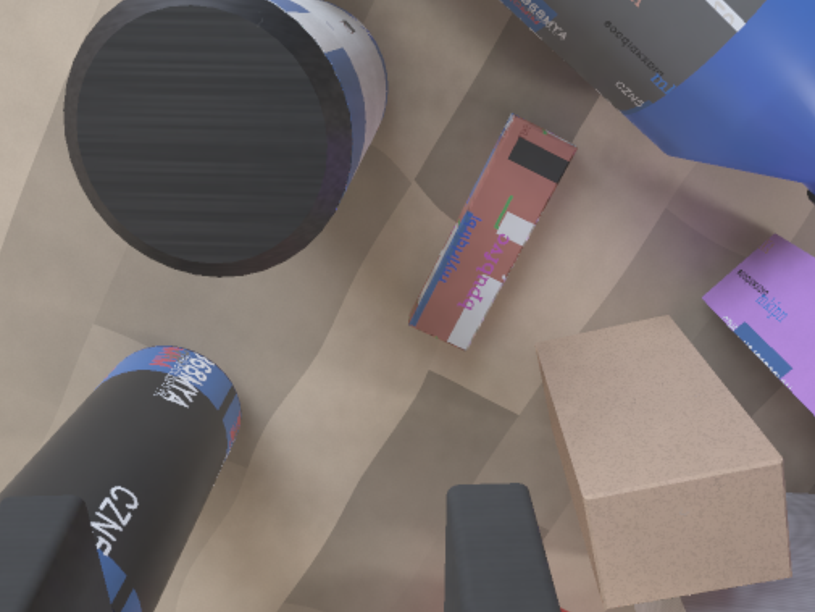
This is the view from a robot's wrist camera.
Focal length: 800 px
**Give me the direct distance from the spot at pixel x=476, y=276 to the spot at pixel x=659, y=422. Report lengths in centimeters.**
8.3

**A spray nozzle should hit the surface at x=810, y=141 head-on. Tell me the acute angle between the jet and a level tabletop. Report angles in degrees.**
56

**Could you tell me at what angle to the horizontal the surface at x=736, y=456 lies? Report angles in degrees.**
90

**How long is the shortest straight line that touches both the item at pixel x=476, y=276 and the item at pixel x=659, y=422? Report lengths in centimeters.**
2.4

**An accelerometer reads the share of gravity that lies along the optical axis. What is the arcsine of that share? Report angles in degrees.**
71

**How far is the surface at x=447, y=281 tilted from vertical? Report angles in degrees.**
90

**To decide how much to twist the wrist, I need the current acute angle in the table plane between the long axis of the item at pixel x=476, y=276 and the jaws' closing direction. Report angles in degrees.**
64

